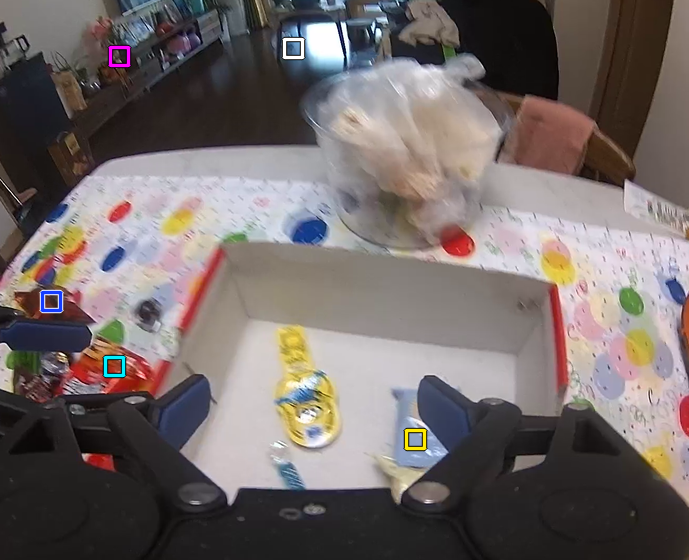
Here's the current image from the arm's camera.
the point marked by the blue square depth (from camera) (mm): 366
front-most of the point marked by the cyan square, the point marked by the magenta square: point marked by the cyan square
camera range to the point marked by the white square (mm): 3333
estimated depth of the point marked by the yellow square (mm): 279
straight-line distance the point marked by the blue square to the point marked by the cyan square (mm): 135
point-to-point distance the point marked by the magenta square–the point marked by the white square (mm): 1667
